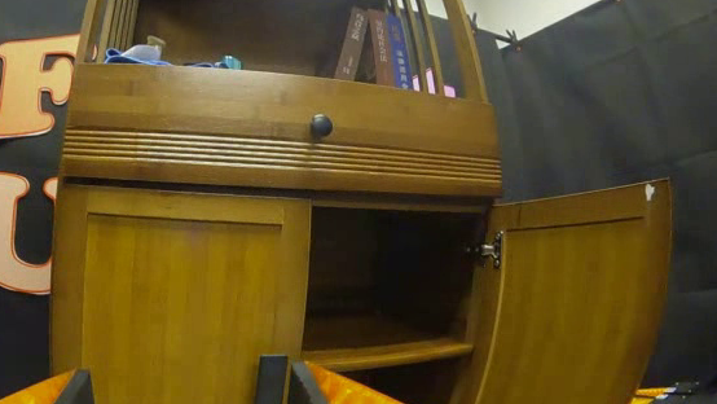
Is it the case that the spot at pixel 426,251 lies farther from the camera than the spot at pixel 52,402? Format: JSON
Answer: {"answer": true}
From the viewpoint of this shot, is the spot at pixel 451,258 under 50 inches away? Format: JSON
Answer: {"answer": true}
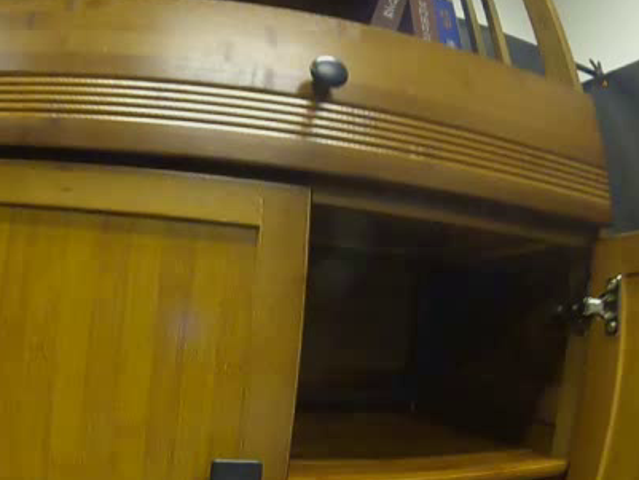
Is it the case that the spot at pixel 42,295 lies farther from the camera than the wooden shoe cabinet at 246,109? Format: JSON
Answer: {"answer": false}
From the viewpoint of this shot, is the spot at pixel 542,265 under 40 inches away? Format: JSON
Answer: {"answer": true}
